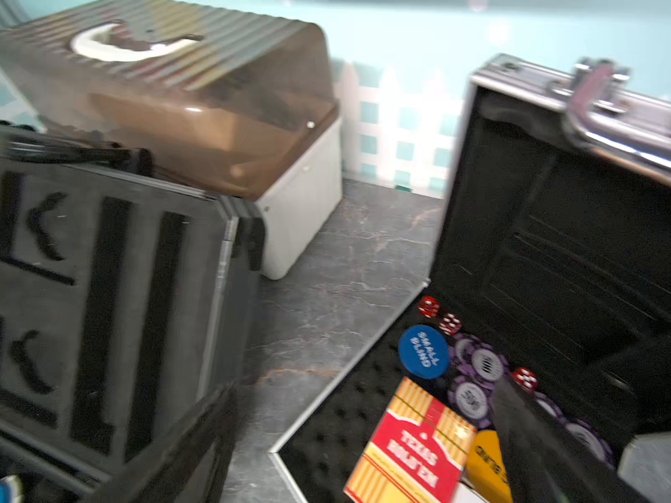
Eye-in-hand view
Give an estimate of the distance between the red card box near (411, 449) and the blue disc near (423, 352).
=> Around 8.0 centimeters
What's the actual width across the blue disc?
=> Around 5.0 centimeters
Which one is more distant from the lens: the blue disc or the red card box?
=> The blue disc
